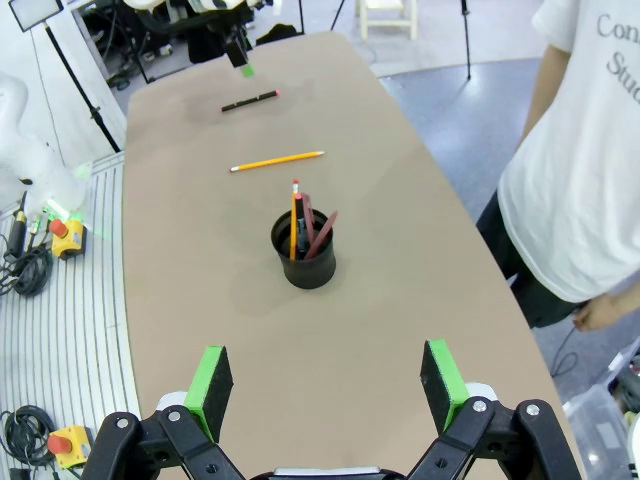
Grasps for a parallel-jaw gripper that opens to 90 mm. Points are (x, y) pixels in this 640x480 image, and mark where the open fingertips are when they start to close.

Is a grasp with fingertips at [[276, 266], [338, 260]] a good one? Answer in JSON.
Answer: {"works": true}

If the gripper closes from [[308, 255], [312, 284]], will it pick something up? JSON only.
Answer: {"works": true}

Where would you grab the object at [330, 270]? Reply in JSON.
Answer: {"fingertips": [[282, 275], [338, 254]]}

